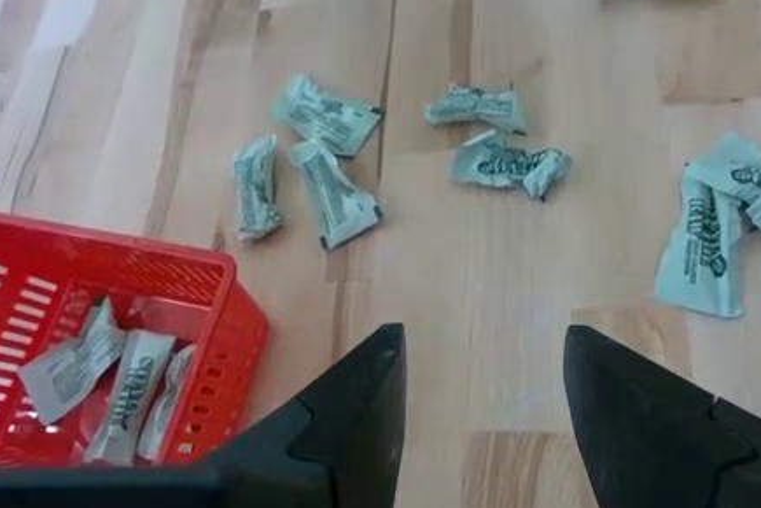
### Robot, how far are your fingertips from the basket located at (x=28, y=324)?
A. 3.7 inches
B. 6.3 inches
C. 10.7 inches
D. 18.2 inches
C.

